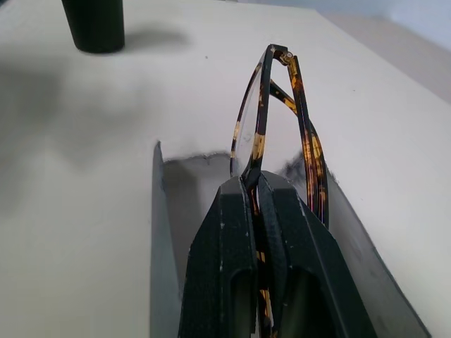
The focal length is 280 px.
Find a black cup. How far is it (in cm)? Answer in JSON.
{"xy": [97, 24], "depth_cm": 30.8}
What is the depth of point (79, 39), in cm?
32.0
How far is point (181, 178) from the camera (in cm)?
19.2
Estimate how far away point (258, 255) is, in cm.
7.3
